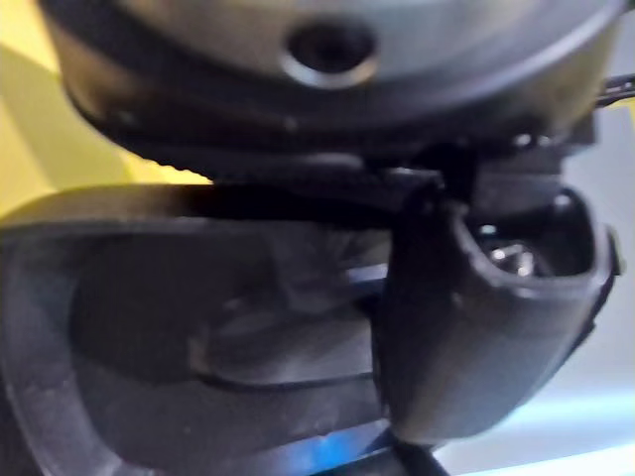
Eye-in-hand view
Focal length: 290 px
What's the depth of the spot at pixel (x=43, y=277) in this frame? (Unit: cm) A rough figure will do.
It's 8 centimetres away.
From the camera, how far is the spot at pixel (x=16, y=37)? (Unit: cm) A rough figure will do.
It's 11 centimetres away.
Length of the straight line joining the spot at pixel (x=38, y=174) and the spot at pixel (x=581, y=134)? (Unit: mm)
About 170 millimetres apart.
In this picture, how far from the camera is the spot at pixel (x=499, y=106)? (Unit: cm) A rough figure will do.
I'd estimate 5 centimetres.
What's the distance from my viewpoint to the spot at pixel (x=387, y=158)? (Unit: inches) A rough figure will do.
Roughly 2 inches.
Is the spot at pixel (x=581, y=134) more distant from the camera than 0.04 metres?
yes
